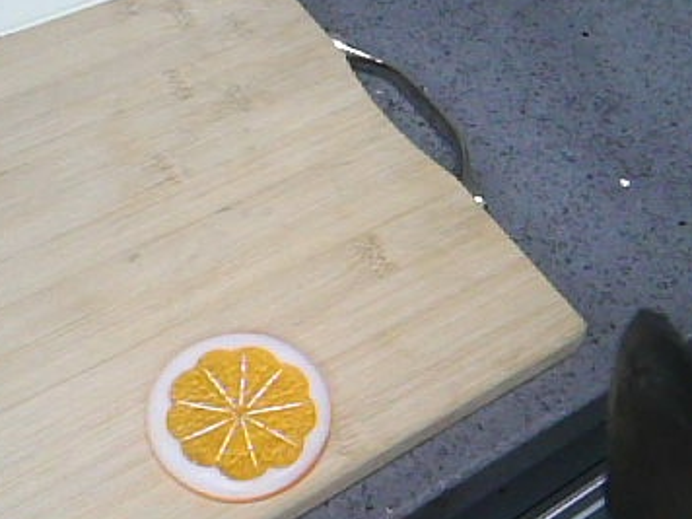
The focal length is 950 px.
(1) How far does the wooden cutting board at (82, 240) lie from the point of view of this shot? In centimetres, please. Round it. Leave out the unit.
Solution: 34
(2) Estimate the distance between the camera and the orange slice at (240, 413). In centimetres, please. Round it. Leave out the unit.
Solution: 31
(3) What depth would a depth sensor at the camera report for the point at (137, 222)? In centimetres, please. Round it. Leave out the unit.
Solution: 35
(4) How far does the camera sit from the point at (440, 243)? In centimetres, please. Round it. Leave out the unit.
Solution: 35
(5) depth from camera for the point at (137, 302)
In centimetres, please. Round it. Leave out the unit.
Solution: 33
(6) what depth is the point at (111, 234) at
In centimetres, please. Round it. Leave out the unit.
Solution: 35
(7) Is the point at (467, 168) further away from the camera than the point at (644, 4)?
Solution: no
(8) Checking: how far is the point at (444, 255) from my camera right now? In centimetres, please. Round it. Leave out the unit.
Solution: 35
